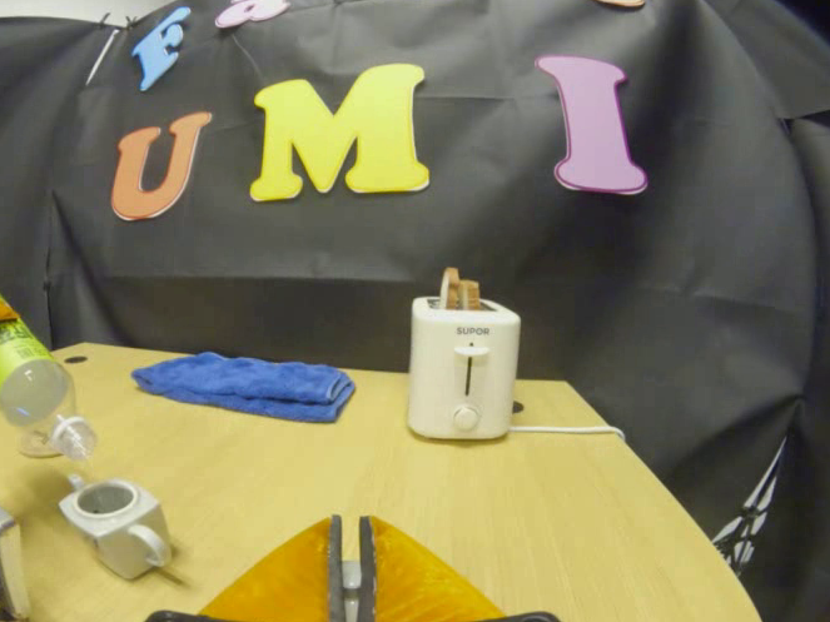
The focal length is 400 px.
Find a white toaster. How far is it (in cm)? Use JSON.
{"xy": [465, 369], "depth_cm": 41.2}
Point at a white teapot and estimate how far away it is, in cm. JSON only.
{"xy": [117, 525], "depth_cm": 18.0}
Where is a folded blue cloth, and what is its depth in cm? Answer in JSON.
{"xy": [244, 384], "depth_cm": 56.2}
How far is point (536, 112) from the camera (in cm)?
48.0
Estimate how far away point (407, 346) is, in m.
0.68
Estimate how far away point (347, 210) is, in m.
0.65
